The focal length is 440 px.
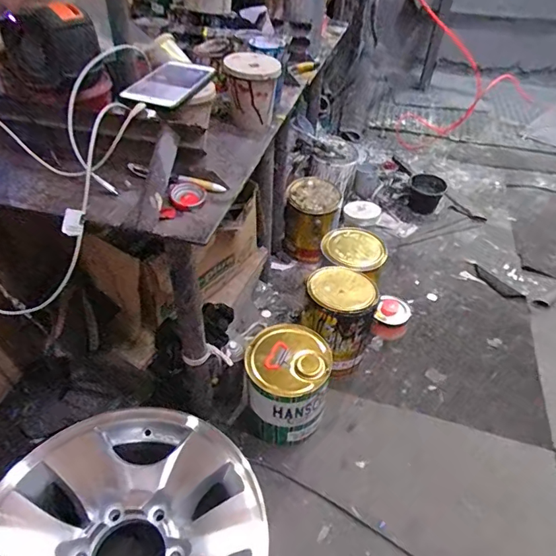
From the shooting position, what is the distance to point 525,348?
117.6 cm

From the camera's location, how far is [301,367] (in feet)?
2.796

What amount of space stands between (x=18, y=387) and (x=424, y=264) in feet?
3.797

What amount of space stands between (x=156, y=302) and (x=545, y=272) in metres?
1.213

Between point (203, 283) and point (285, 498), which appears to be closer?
point (285, 498)

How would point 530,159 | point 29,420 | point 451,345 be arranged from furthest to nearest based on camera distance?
point 530,159, point 451,345, point 29,420

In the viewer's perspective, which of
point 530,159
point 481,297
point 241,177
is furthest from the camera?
point 530,159

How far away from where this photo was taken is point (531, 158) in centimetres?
204.3

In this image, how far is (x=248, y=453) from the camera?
0.927 meters

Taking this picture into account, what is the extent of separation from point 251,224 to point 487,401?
2.276 ft

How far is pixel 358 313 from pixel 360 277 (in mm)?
100

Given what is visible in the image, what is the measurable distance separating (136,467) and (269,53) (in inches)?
29.12

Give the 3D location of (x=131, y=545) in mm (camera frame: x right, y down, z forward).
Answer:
(-264, 479, 797)

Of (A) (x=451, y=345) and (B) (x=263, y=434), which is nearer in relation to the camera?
(B) (x=263, y=434)

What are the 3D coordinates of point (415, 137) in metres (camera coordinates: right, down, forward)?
(0.689, -0.709, 2.234)

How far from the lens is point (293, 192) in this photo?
4.454ft

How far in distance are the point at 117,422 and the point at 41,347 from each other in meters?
0.280

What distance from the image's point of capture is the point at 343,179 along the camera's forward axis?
1.539 metres

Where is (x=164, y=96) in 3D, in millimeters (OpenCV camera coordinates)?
(-157, -251, 614)

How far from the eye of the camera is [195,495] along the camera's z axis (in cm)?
73.1

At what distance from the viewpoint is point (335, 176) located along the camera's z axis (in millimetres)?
1523

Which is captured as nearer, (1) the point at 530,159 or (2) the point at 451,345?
(2) the point at 451,345

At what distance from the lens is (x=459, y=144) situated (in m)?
2.214
